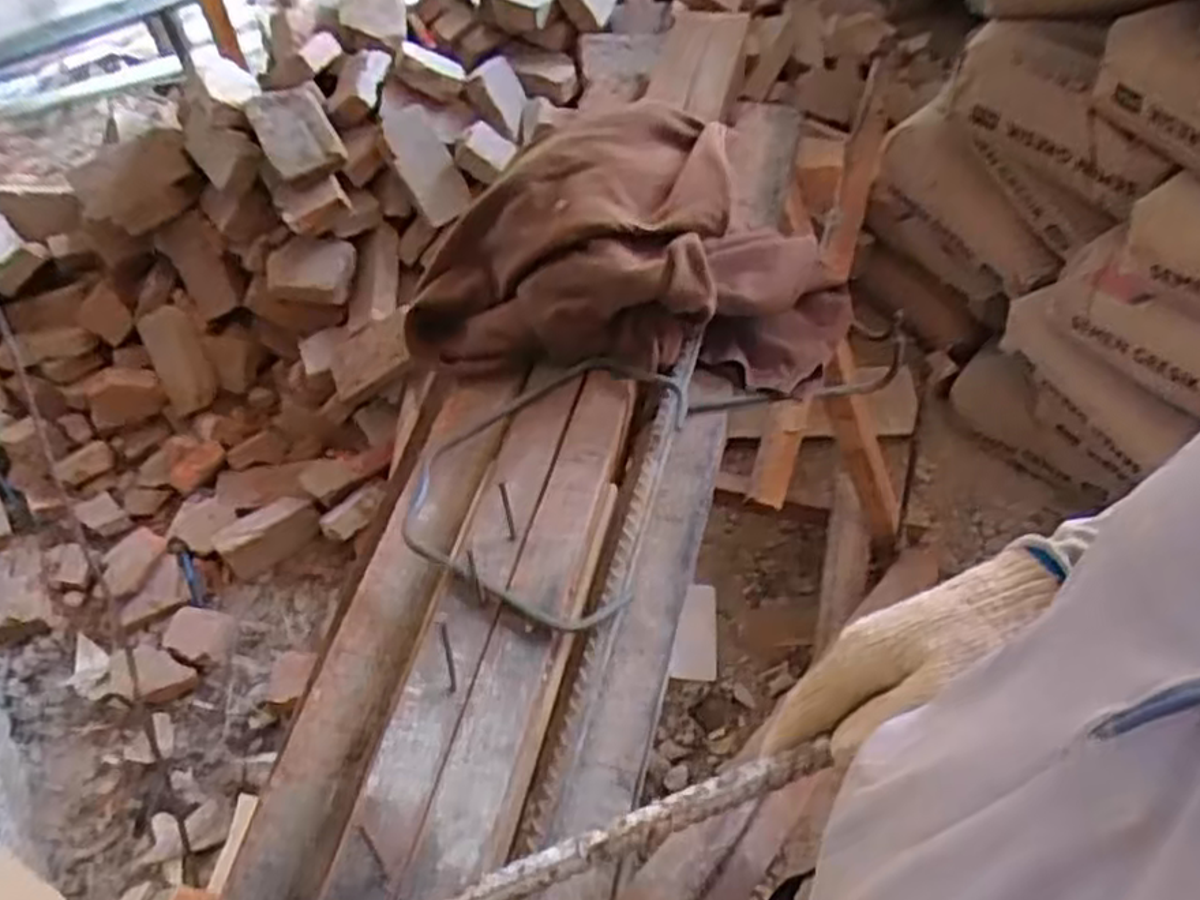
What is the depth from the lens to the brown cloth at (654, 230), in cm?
67.3
